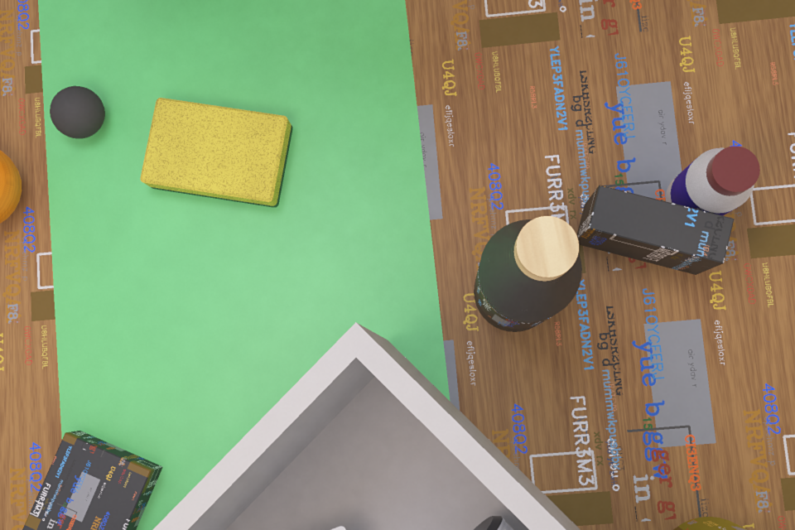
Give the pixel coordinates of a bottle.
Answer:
(716,180)

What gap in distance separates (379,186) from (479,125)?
3.52 inches

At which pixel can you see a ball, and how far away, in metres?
(77, 112), 0.652 metres

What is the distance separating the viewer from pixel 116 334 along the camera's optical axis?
2.192ft

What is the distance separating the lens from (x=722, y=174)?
56.0 cm

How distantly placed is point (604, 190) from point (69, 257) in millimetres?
405

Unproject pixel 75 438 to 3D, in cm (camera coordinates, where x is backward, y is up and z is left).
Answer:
(-63.2, -12.5, 23.2)

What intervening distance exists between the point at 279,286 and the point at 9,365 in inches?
8.48

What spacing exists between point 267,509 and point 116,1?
1.360ft

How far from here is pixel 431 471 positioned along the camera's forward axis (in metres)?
0.638

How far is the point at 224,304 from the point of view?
666mm

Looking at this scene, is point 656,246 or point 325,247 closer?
point 656,246

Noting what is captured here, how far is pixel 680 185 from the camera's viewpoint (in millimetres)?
614

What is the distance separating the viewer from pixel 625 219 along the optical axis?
58.7cm

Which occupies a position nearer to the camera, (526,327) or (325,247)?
(526,327)

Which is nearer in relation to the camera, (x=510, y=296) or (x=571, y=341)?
(x=510, y=296)

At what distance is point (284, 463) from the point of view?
59.9 cm

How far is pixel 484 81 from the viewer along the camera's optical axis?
26.60 inches

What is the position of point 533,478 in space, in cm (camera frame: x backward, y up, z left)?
(-63.7, -15.4, -9.9)
